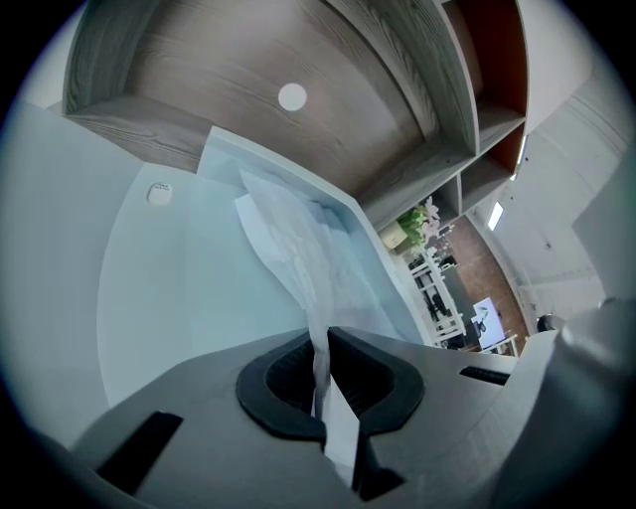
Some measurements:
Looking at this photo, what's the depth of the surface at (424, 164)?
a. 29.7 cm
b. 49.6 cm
a. 29.7 cm

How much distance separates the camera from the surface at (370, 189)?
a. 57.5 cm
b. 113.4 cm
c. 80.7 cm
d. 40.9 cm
d. 40.9 cm

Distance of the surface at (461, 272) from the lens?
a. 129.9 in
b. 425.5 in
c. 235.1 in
a. 129.9 in

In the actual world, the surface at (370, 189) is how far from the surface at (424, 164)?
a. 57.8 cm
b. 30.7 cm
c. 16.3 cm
c. 16.3 cm

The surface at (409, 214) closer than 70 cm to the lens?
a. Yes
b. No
a. Yes

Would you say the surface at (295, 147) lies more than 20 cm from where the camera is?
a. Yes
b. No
a. Yes

